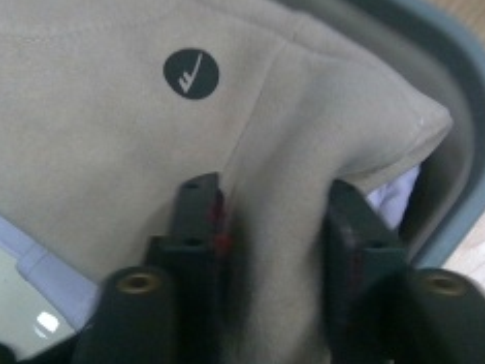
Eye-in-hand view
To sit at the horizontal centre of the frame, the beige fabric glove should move right.
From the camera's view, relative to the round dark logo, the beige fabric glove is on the left.
